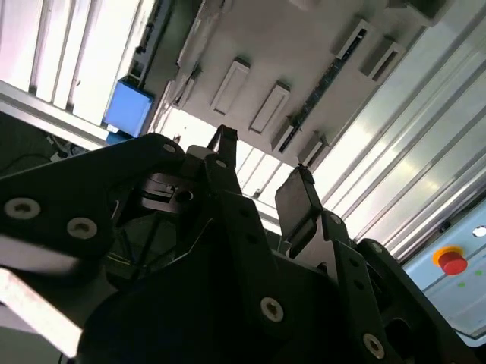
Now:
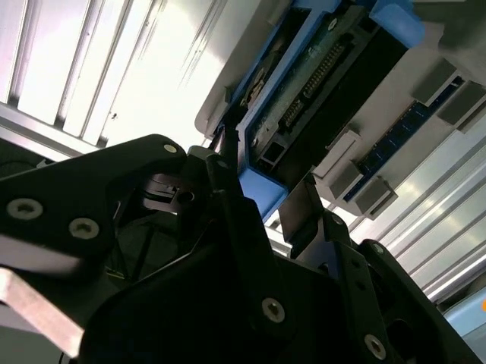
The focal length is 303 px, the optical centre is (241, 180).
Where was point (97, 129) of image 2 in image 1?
[64, 95]
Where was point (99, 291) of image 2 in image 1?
on the gripper
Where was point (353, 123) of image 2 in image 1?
[282, 80]
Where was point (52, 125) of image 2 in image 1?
[27, 92]
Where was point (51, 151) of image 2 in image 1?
[28, 116]
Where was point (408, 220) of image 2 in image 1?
[354, 176]
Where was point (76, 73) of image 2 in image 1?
[42, 45]
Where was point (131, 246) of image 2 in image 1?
[139, 233]
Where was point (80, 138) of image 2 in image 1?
[51, 103]
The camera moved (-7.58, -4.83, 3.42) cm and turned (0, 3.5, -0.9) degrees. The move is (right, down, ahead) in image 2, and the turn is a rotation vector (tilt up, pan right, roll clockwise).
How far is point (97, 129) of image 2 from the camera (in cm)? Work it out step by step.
In image 1: (64, 95)
Lens distortion: small
Without the rotation = (64, 95) rotated by (0, -3.5, 0.9) degrees = (40, 89)
Parallax in x = 40 - 97 = -57 px
Pixels from centre = 40 - 241 = -201 px
Depth = (focal length · move right - pixels from centre · move ahead) / parallax = (303 · (-7.58) - (-201) · 3.42) / (-57) = (-2296.74 - (-687.42)) / (-57) = -1609.32 / (-57) = 28.2 cm
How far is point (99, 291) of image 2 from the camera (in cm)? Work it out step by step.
In image 1: it moves with the camera, so can't triangulate
Depth by eye ≈ 6.3 cm
